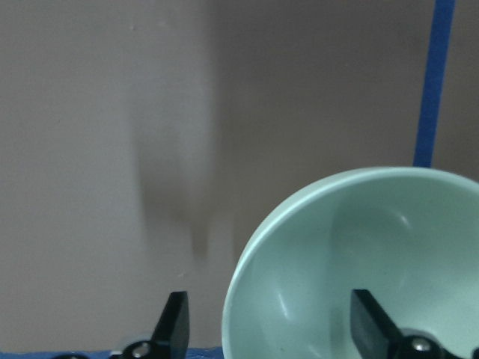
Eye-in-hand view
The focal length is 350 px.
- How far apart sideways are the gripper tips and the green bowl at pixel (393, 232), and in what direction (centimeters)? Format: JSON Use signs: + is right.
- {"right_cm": 6.7}
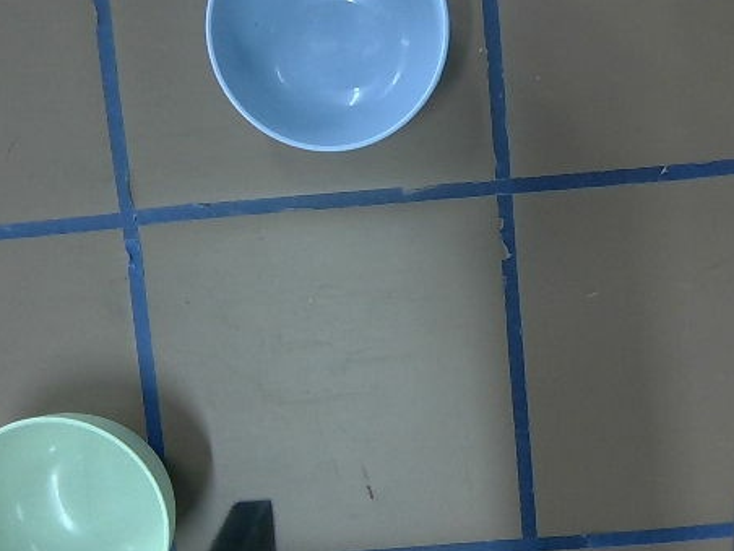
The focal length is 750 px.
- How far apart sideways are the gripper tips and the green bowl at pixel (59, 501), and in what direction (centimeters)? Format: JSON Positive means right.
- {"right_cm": -26.7}
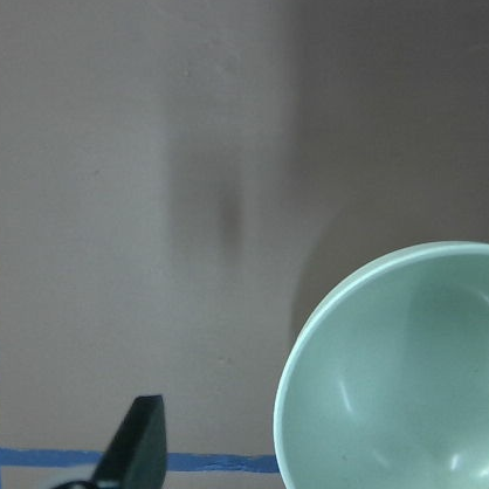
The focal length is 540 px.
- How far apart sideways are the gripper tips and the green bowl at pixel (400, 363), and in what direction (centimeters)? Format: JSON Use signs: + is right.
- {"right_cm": 3.8}
